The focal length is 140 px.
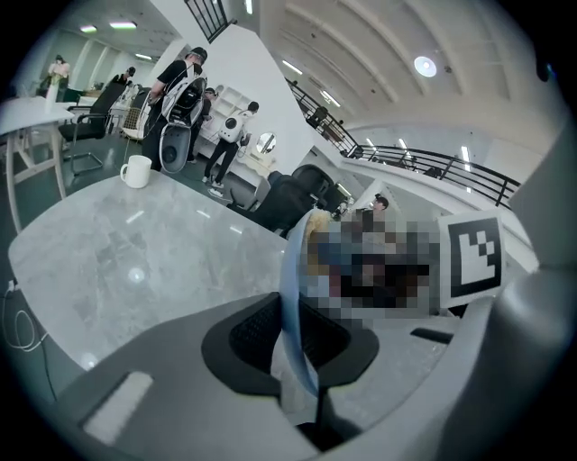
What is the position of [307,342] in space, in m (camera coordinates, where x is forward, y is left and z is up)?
(0.077, -0.014, -0.081)

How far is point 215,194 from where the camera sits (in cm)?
207.2

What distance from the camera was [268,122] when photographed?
8.978 feet

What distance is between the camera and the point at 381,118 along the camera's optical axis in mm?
3588

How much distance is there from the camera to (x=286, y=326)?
92mm

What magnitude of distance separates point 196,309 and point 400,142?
6280 millimetres

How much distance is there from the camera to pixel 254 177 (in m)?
3.406

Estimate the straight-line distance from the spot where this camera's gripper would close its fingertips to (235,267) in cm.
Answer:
32.8

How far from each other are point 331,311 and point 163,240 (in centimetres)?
41.1

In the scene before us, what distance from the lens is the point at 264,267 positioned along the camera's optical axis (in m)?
0.465

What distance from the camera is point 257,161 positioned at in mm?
3193

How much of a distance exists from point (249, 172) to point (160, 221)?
10.974ft

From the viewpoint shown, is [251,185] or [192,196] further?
[251,185]

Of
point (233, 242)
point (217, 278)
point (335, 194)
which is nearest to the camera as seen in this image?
point (217, 278)

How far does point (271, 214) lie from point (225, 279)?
621 mm

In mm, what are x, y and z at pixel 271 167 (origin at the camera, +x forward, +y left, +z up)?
(3366, 399, 1539)

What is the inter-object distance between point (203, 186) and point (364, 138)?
632.2 centimetres

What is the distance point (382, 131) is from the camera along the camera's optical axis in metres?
3.919

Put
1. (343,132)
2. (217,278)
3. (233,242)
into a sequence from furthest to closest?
1. (343,132)
2. (233,242)
3. (217,278)

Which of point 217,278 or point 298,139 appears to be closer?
point 217,278

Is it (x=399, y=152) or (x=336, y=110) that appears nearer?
(x=399, y=152)

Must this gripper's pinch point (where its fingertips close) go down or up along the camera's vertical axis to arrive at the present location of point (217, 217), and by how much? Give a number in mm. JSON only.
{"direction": "up", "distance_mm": 91}

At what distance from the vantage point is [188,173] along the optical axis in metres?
2.063

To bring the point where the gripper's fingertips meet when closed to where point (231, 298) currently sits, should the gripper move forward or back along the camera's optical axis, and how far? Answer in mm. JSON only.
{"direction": "forward", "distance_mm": 189}

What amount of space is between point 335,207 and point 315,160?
3.935 meters

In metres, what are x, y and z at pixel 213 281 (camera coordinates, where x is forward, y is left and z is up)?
(0.304, 0.186, -0.139)

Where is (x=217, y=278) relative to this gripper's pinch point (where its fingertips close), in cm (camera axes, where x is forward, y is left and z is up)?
(20.9, 18.9, -8.3)
